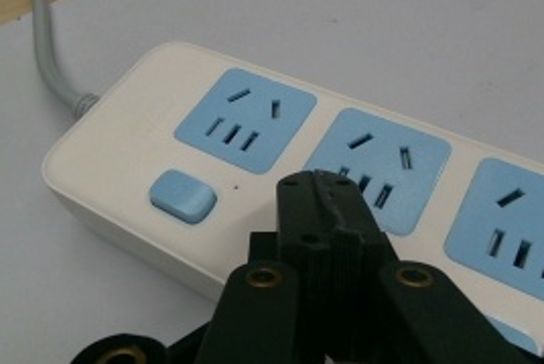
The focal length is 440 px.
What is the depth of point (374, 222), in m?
0.08
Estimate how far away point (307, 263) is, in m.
0.08
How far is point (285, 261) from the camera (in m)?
0.08
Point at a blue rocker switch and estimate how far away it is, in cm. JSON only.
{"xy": [183, 196], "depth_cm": 12.0}
